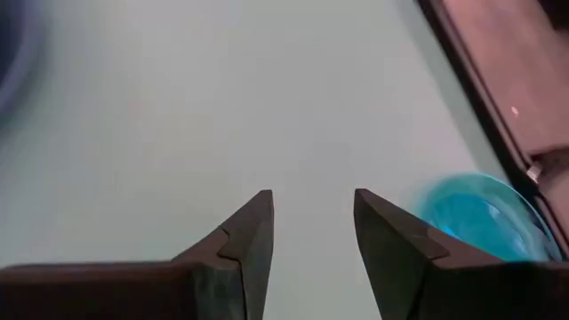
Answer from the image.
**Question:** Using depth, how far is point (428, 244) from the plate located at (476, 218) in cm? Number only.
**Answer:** 26.2

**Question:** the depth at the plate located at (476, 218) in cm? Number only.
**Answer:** 27.6

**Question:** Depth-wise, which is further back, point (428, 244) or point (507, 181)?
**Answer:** point (507, 181)

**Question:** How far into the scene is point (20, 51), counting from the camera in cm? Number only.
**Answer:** 17.5

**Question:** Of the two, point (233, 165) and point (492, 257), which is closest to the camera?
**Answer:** point (492, 257)

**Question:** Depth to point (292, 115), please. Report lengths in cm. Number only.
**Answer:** 24.0

